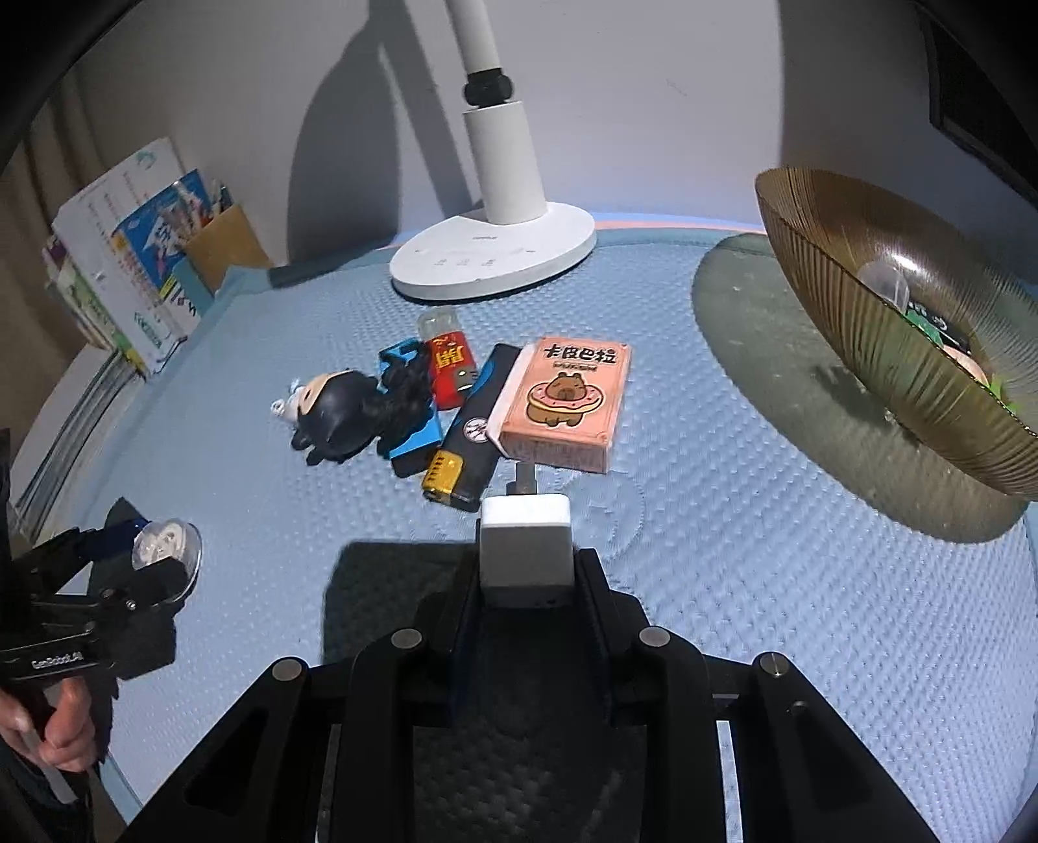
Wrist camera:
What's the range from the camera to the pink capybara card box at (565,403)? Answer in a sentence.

The pink capybara card box at (565,403) lies at roughly 14.3 cm from the camera.

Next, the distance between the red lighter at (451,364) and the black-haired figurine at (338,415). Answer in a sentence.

Measured in 3D, the distance from the red lighter at (451,364) to the black-haired figurine at (338,415) is 6.0 cm.

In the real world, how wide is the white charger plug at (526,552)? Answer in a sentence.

For the white charger plug at (526,552), the width is 2.6 cm.

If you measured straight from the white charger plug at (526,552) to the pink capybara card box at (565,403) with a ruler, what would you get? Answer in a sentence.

The Euclidean distance from the white charger plug at (526,552) to the pink capybara card box at (565,403) measures 6.0 cm.

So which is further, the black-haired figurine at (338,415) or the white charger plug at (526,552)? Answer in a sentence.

Of the black-haired figurine at (338,415) and the white charger plug at (526,552), the camera is farther from the black-haired figurine.

